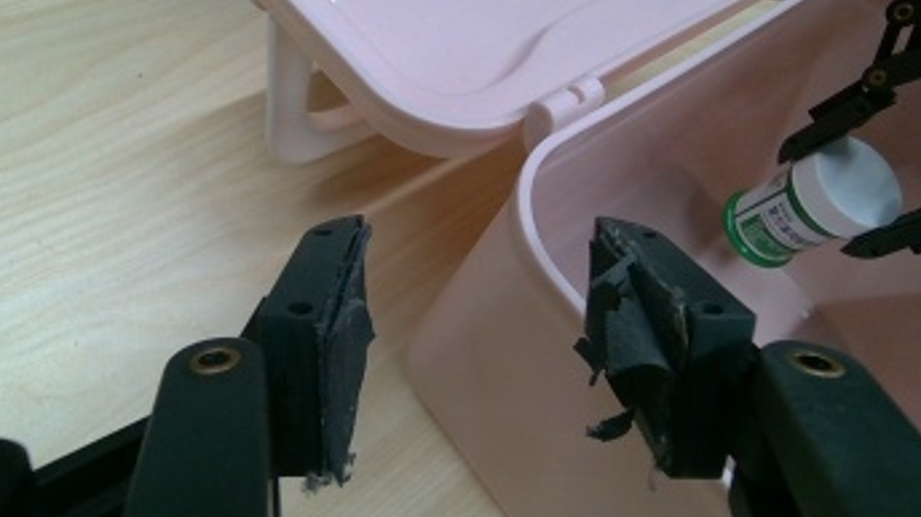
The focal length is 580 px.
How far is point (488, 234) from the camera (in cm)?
14.3
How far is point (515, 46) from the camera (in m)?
0.190
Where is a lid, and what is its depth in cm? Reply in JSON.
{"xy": [453, 12], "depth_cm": 19.7}
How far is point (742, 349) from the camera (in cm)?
7.4
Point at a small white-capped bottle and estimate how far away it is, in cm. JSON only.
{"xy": [831, 199], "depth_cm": 22.2}
